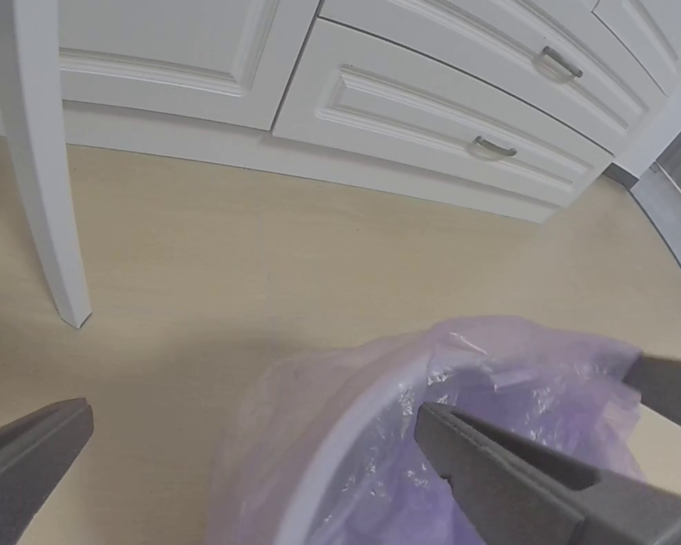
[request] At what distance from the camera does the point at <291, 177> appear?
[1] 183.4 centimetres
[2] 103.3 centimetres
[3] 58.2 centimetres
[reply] 3
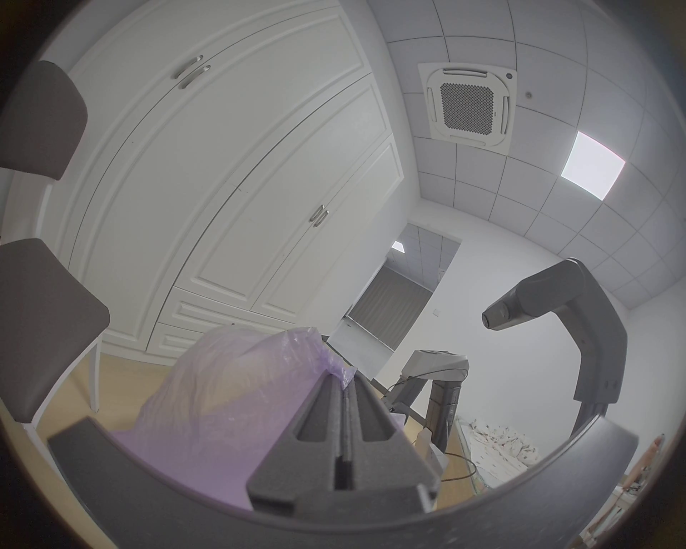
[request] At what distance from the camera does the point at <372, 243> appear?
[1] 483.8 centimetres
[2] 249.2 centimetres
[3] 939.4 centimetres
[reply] 2
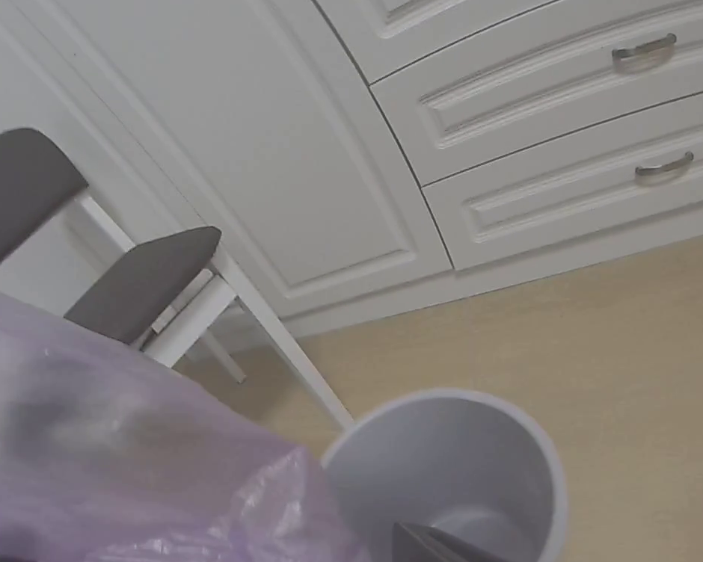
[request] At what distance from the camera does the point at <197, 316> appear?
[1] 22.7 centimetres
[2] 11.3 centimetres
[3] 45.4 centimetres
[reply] 3
